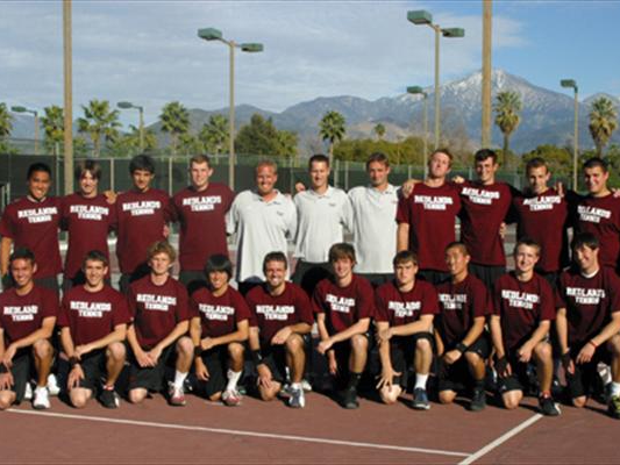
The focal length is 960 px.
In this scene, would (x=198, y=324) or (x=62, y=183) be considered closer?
(x=198, y=324)

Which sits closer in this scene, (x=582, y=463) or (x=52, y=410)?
(x=582, y=463)

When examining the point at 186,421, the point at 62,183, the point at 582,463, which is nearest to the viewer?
the point at 582,463

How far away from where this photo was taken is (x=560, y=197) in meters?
7.82

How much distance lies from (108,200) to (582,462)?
14.9ft

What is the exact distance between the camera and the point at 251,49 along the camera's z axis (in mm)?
26937

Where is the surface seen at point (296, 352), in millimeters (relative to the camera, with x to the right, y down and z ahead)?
(-111, 961, 7637)

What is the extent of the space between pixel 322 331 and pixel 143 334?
4.85 feet

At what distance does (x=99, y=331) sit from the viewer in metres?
7.75

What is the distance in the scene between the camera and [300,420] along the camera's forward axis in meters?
7.18

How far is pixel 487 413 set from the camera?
7.41 meters

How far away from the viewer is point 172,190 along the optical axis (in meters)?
36.3

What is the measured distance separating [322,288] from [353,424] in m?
1.29

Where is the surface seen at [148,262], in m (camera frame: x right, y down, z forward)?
(-1.36, 0.25, 8.05)

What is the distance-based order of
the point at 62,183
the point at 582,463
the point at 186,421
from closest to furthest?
the point at 582,463 → the point at 186,421 → the point at 62,183

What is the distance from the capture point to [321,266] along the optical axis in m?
8.09

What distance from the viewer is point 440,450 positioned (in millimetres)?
6317

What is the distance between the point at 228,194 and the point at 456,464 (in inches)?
132

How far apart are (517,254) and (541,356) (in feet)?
2.66

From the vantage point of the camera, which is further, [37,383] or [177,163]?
[177,163]

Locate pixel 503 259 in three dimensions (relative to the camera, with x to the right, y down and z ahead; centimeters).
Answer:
(162, 23, 802)

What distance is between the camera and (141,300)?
786 cm

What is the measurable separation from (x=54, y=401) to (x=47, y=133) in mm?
72566
